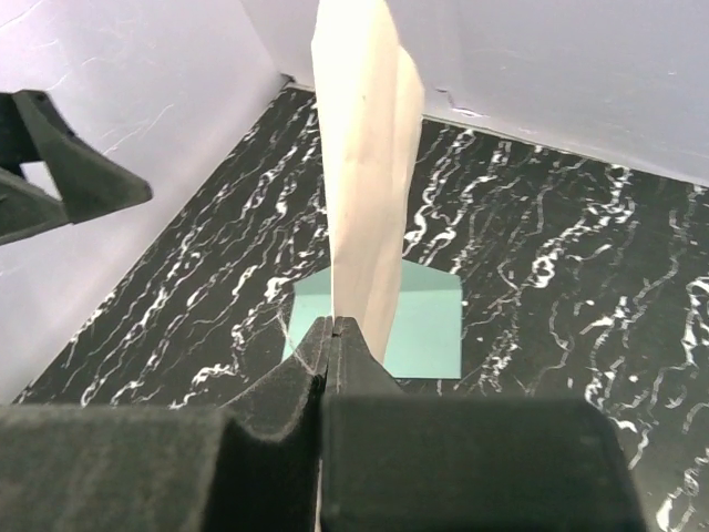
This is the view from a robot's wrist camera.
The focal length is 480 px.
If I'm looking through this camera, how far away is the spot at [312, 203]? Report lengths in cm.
Somewhere near 72.4 centimetres.
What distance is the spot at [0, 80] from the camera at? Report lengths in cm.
I'd estimate 59.0 centimetres.
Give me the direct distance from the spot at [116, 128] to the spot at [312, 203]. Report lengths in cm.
My estimate is 31.7 centimetres.
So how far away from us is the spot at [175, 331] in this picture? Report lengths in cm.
The depth is 67.7 centimetres.
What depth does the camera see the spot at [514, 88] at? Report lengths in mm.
631 millimetres.
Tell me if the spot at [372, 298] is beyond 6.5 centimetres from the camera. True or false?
true
